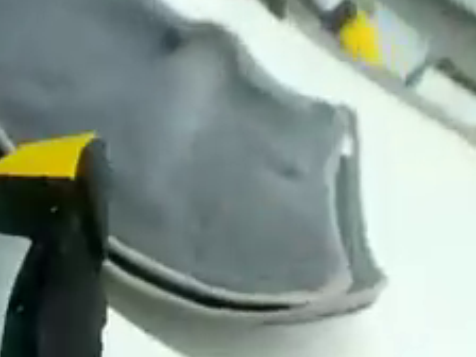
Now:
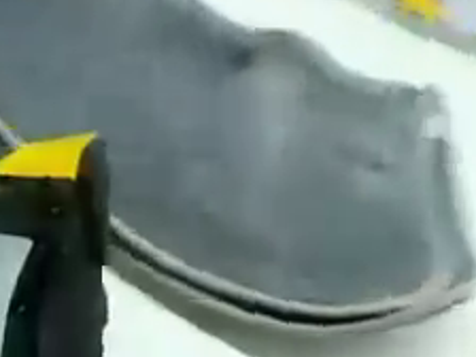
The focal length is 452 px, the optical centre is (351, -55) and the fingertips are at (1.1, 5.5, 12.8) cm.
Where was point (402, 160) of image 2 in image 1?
[313, 170]
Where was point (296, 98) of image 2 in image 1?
[218, 90]
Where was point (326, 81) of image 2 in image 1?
[249, 83]
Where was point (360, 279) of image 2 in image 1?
[262, 271]
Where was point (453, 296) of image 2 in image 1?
[357, 299]
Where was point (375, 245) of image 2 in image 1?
[279, 242]
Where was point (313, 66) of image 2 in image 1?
[237, 64]
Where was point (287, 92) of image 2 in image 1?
[211, 83]
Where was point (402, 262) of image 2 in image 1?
[304, 262]
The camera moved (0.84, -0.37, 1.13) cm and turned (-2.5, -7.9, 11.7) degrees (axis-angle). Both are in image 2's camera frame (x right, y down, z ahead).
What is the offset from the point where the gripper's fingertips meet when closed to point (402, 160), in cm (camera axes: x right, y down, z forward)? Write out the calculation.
Match in image 1: (313, 170)
Lens distortion: too large to triangulate
Depth: about 27.4 cm
Right of the camera: about 3.4 cm
Down from the camera: about 14.3 cm
From the fingertips = (right, down, depth) - fingertips = (3.4, 14.3, 27.4) - (1.1, 5.5, 12.8) = (2.3, 8.8, 14.6) cm
Is that point where the fingertips would close? no
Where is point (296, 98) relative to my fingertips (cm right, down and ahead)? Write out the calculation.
Match in image 1: (218, 90)
Lens distortion: too large to triangulate
Depth: about 31.4 cm
Right of the camera: about -4.0 cm
Down from the camera: about 11.2 cm
From the fingertips = (right, down, depth) - fingertips = (-4.0, 11.2, 31.4) - (1.1, 5.5, 12.8) = (-5.1, 5.7, 18.6) cm
Is that point where the fingertips would close? no
